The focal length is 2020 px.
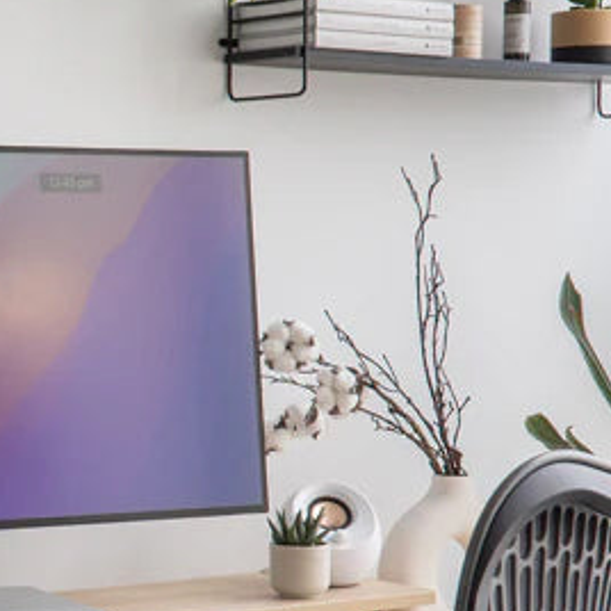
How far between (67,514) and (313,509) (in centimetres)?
42

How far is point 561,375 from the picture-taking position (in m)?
3.07

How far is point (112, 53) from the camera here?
104 inches

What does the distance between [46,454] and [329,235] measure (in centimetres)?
70

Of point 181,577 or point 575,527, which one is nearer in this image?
point 575,527

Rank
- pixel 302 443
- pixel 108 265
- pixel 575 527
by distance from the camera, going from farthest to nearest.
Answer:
pixel 302 443 > pixel 108 265 > pixel 575 527

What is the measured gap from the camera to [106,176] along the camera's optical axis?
7.64 ft

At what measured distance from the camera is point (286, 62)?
2.69m

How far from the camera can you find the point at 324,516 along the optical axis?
259 centimetres

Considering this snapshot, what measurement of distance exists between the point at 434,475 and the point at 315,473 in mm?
217

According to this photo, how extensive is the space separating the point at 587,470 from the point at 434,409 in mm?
1343

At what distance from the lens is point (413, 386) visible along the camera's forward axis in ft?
9.55

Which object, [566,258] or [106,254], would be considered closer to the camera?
[106,254]

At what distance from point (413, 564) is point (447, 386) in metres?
0.40

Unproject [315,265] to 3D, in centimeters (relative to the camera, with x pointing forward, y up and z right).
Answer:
(281, 6, 1)

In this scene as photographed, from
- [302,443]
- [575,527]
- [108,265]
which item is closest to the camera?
[575,527]

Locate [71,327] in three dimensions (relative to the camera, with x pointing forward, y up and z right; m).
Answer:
(2.28, -0.02, -0.26)

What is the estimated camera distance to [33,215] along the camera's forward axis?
2269 mm

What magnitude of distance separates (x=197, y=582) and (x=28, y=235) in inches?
21.6

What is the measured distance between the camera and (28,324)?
2250 mm

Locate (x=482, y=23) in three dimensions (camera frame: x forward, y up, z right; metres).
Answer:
(2.91, 0.40, 0.25)

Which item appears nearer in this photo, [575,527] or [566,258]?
[575,527]

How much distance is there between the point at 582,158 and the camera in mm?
3099
